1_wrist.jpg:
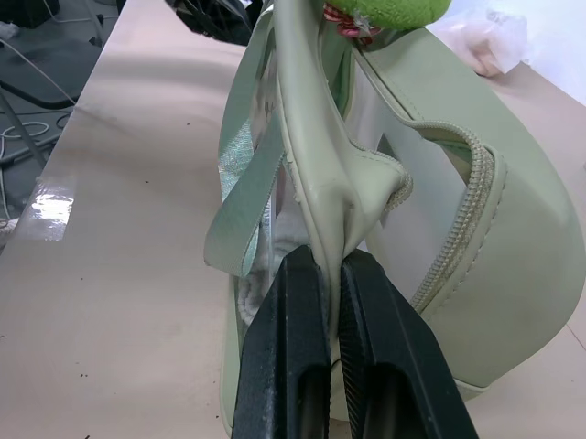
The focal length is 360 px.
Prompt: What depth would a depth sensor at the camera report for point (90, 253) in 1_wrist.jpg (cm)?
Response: 22.8

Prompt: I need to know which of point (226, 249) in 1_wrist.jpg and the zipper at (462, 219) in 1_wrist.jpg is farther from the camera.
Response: point (226, 249) in 1_wrist.jpg

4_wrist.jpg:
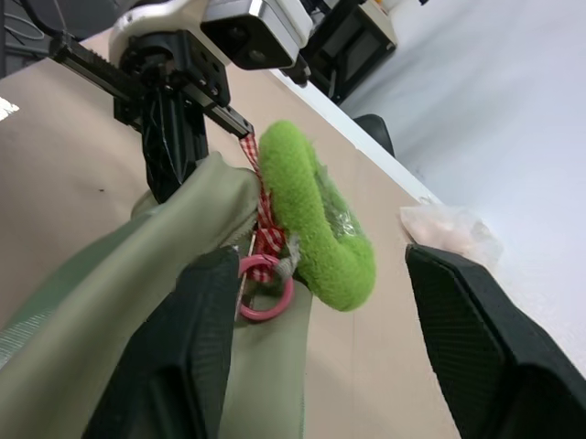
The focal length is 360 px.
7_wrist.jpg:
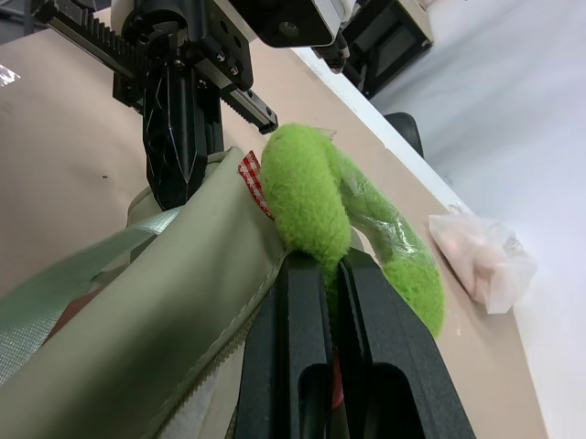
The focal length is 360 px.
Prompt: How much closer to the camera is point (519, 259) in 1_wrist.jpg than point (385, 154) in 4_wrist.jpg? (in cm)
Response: 71.1

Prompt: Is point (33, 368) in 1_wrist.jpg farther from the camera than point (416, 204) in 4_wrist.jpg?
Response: no

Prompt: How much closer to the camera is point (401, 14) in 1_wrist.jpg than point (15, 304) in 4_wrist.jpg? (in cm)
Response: 5.7

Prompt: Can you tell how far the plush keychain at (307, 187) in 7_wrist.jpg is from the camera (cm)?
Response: 9.0

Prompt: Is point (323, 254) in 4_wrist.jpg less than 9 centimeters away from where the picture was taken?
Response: no

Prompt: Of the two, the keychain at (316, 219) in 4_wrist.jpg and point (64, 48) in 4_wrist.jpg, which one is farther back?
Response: point (64, 48) in 4_wrist.jpg

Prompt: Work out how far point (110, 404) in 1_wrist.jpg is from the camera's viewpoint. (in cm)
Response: 17.0

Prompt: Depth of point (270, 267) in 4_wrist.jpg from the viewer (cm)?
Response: 12.4

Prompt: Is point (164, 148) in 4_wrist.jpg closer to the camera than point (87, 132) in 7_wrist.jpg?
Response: yes

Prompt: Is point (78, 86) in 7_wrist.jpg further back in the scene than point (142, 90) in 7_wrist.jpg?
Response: yes

